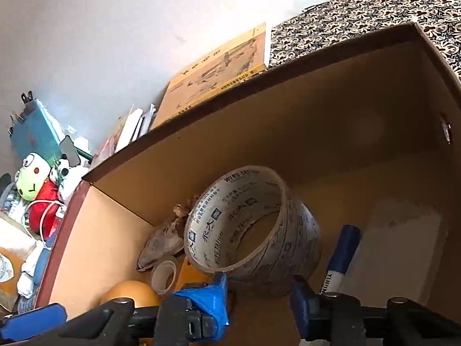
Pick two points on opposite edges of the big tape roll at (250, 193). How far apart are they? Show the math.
Real size ≈ 7.9 cm
Opposite edges: (252, 166), (252, 283)
Size in pixels = 283 − 166 = 117 px
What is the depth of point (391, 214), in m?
0.190
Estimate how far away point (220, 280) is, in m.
0.125
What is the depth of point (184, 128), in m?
0.223
